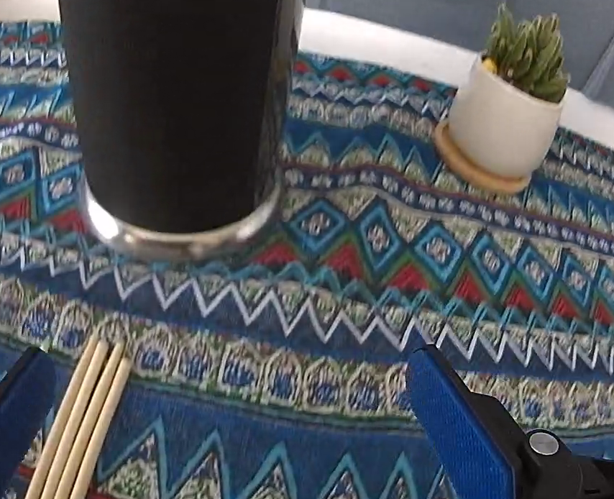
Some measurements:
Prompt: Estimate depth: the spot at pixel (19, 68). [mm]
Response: 303 mm

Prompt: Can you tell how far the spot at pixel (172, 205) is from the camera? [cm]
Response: 19.3 cm

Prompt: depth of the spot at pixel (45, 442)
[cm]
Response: 13.7 cm

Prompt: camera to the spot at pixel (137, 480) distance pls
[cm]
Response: 14.1 cm

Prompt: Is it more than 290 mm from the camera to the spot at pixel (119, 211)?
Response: no

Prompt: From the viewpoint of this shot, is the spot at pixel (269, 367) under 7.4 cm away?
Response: no

